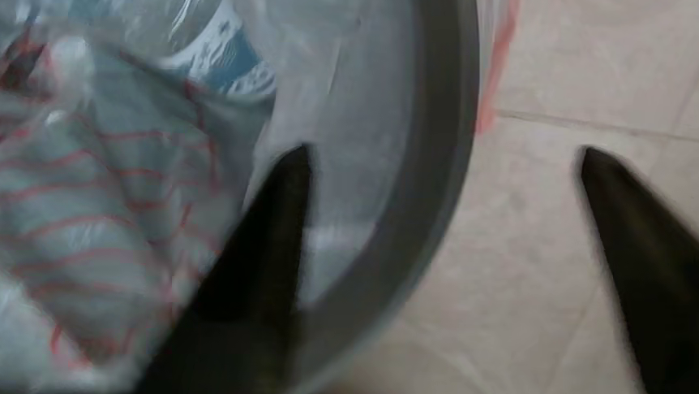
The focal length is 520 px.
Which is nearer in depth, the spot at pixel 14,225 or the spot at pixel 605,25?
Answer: Going with the spot at pixel 14,225.
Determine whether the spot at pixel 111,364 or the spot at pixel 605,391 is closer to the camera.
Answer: That would be the spot at pixel 111,364.
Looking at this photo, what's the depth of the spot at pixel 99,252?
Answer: Close to 0.216 m.
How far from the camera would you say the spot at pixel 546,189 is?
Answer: Around 0.467 m.
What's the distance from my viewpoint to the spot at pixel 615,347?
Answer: 0.589 m from the camera.
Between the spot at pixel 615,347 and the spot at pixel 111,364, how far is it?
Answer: approx 0.583 m
